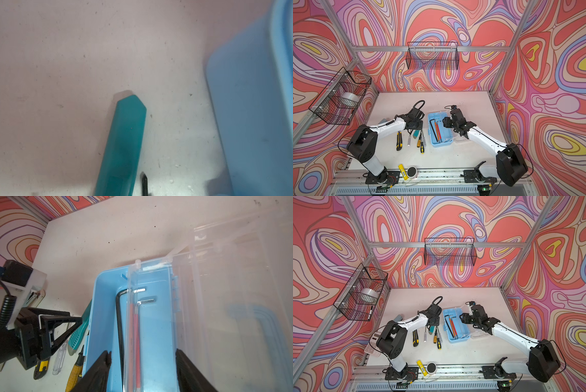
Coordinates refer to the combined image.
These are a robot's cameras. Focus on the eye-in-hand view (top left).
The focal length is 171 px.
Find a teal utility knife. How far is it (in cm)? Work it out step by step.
Location: (116, 178)
Edges: (96, 184), (133, 190)
Size in the image = √((133 - 96)² + (190 - 184)²) = 37 px
Actual size ≈ 2.8 cm
Depth = focal length · actual size / size in the image = 171 · 2.8 / 37 = 12.9 cm
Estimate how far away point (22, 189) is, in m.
0.134
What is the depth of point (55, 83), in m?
0.132
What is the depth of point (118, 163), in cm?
12.5
